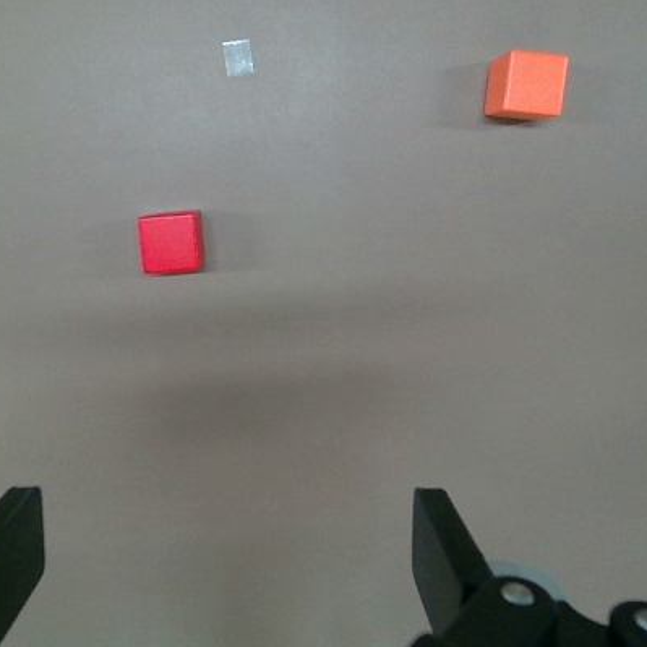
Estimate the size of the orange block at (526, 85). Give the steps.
True size ~ 6.1 cm
Edge pixels: (489, 81), (564, 89)
Apparent size = sqrt((564 - 489)**2 + (89 - 81)**2) = 75 px
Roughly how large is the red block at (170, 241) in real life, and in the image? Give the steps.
True size ~ 5.2 cm
Edge pixels: (168, 212), (174, 273)
Apparent size = sqrt((174 - 168)**2 + (273 - 212)**2) = 61 px
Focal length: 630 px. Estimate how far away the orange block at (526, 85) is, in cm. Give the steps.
Distance = focal length * true size / apparent size = 630 * 6.1 / 75 = 51.2 cm
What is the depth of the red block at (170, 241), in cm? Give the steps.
Distance = focal length * true size / apparent size = 630 * 5.2 / 61 = 53.7 cm
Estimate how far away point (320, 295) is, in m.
0.588
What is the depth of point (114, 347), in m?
0.590
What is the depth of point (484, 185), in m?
0.574
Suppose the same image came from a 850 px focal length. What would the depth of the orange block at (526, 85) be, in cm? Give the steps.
Distance = focal length * true size / apparent size = 850 * 6.1 / 75 = 69.1 cm
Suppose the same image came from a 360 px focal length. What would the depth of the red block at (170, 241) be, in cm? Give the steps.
Distance = focal length * true size / apparent size = 360 * 5.2 / 61 = 30.7 cm
